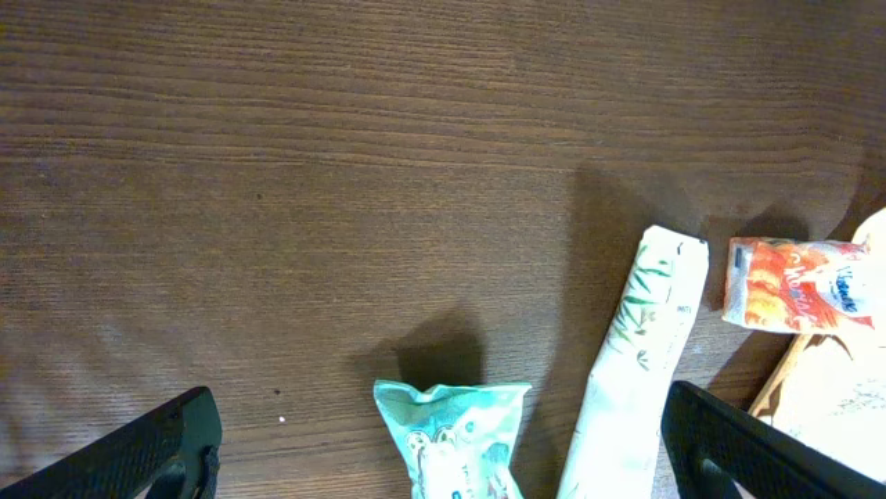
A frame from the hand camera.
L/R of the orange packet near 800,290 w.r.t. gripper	right
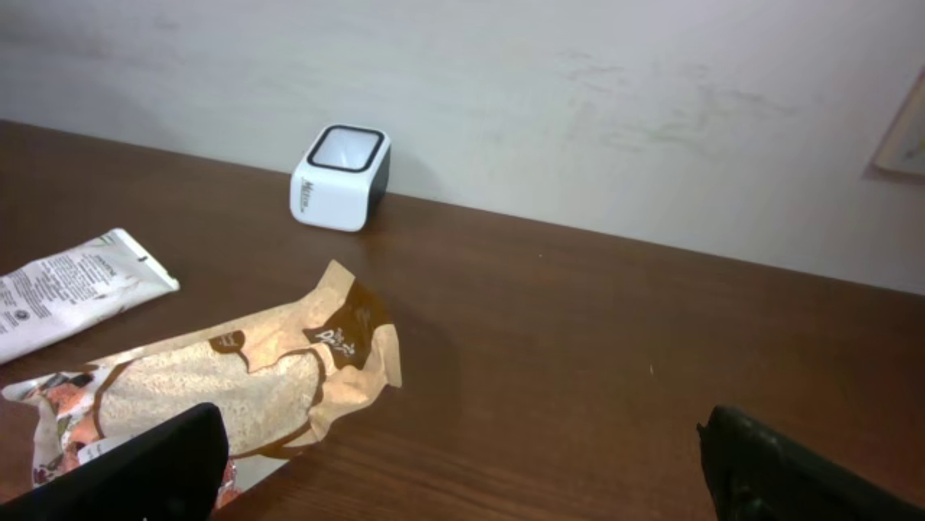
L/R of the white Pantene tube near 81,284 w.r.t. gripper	left
